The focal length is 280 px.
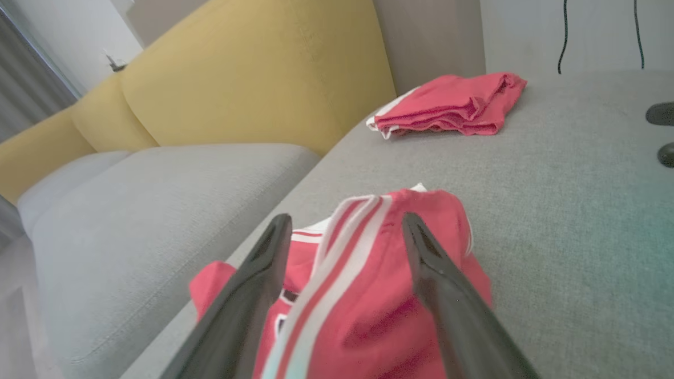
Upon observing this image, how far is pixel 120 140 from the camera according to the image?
154.4cm

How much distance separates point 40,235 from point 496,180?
3.891 ft

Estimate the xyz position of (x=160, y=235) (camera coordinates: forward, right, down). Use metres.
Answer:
(0.474, -0.299, 0.078)

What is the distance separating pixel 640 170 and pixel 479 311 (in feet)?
0.868

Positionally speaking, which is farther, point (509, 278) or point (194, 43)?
point (194, 43)

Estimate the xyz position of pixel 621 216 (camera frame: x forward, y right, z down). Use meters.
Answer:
(0.184, 0.203, 0.019)

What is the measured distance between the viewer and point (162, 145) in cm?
130.2

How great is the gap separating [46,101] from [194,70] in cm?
288.2

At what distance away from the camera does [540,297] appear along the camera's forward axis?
6.30 inches

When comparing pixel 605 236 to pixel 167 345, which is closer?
pixel 605 236

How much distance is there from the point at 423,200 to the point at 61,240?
0.882m

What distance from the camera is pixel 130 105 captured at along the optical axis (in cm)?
124.9

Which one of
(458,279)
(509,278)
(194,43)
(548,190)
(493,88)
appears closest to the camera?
(458,279)

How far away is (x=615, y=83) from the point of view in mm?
328

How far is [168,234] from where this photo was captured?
47.1 centimetres

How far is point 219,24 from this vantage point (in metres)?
0.658

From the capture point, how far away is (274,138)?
2.540 ft

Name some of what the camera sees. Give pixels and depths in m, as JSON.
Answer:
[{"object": "yellow backrest", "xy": [254, 67], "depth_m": 0.659}]
